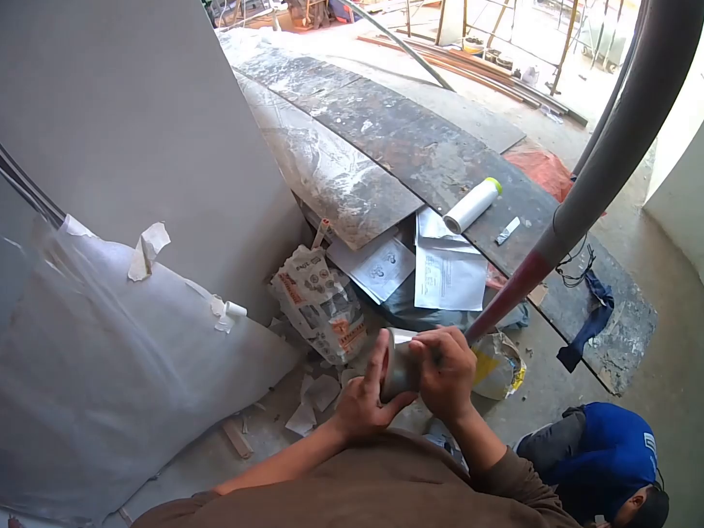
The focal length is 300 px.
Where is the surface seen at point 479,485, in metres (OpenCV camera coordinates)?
(0.168, 0.290, 0.285)

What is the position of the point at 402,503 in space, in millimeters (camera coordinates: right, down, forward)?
(49, 232, 217)

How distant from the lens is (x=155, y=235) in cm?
65.0

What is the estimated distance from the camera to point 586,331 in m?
0.504

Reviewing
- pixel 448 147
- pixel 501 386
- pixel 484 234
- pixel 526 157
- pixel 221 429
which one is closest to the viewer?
pixel 484 234

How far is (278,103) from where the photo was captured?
1380 mm

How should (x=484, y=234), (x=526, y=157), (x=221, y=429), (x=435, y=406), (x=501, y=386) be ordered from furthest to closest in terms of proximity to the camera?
(x=221, y=429)
(x=526, y=157)
(x=501, y=386)
(x=484, y=234)
(x=435, y=406)

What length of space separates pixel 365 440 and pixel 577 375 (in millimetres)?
1459

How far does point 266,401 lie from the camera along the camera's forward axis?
1.363 meters

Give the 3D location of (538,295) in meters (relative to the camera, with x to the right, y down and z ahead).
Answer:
(0.417, 0.069, 0.571)

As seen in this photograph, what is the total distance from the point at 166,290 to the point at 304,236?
607 mm

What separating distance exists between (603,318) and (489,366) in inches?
24.68

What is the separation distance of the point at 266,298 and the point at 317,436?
37.23 inches

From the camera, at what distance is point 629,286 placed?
52.4 centimetres

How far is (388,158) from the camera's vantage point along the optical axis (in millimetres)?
794

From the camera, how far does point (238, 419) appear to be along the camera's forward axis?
132.9 centimetres

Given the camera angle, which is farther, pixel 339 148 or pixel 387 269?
pixel 339 148

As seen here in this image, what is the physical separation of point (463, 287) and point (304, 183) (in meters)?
0.703

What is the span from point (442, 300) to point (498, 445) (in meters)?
0.706

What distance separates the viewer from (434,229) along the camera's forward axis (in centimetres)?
103.1

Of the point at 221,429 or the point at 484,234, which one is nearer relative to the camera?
the point at 484,234

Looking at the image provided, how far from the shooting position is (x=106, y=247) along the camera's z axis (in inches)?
20.63

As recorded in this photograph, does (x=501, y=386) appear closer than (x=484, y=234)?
No
